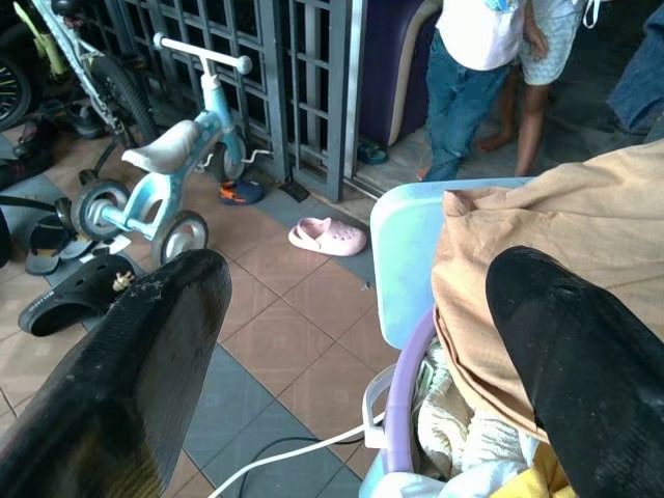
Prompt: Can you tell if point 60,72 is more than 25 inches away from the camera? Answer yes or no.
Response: yes

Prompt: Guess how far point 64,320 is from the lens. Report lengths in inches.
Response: 39.8 inches

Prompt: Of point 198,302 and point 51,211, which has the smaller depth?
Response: point 198,302

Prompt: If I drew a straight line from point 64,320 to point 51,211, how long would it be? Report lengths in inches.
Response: 13.5 inches

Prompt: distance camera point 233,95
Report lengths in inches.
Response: 52.4 inches

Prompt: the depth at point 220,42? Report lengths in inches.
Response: 48.8 inches

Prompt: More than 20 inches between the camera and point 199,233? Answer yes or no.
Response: yes

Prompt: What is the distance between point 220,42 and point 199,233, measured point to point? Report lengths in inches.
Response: 23.2 inches

